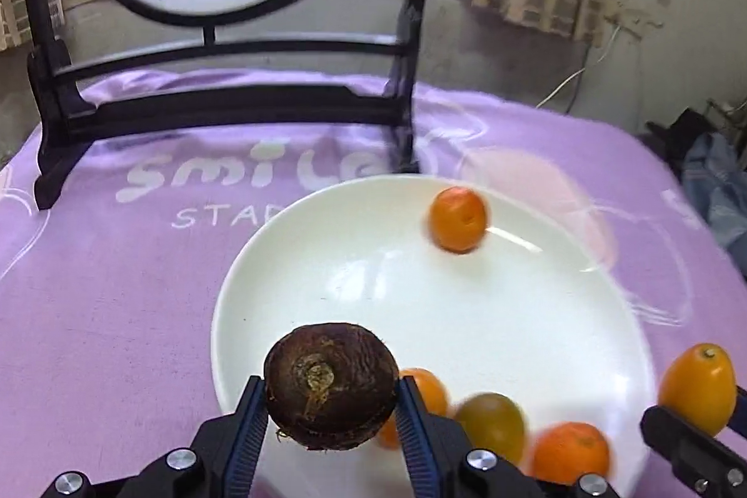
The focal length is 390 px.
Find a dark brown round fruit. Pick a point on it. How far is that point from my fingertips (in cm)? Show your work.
Where the fingertips would meet: pixel (329, 392), depth ~ 13.1 cm
Dark brown round fruit: pixel (330, 376), depth ~ 11.3 cm
Ahead = object depth - fingertip depth = 11.3 - 13.1 = -1.8 cm
Right of the fingertips ~ 0.0 cm
Down from the fingertips ~ -1.0 cm
Distance = sqrt(ahead**2 + right**2 + down**2) = sqrt((-1.8)**2 + 0.0**2 + (-1.0)**2) = 2.1 cm
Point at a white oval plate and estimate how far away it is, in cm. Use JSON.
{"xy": [521, 317], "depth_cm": 22.8}
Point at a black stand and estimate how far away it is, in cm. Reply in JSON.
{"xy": [73, 122], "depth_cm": 30.2}
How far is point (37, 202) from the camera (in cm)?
28.6
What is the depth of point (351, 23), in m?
0.759
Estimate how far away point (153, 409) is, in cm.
18.2
